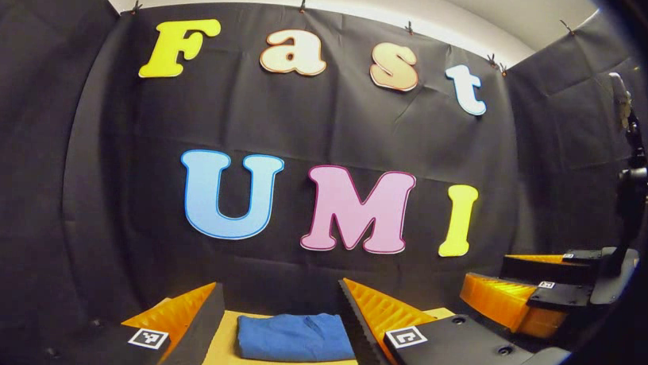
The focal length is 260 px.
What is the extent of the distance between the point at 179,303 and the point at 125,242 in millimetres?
921

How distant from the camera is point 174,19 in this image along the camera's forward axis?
0.75m

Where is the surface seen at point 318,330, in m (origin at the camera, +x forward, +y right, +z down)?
(0.671, 0.005, 0.523)

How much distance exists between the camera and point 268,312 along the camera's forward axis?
0.77 metres

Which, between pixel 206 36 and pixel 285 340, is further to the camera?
pixel 206 36

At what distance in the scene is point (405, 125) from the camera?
850mm

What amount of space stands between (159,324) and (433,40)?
131.1 cm

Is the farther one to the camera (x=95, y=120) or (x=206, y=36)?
(x=206, y=36)

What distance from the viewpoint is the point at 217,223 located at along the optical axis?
75.0cm

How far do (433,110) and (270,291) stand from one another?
93.9 centimetres

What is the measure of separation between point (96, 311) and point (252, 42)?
4.447 ft

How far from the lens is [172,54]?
2.422ft

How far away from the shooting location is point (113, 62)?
66.3cm

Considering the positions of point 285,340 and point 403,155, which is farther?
point 403,155

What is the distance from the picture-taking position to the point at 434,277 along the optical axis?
846 millimetres

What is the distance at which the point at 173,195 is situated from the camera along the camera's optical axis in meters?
0.74

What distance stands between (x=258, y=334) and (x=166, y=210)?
21.76 inches

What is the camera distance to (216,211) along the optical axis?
751 millimetres

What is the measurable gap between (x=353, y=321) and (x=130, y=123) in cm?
99.9

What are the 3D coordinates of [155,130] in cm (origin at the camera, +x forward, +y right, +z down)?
(72.9, -58.4, -21.1)

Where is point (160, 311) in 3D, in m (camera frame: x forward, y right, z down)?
(0.085, -0.071, 0.069)
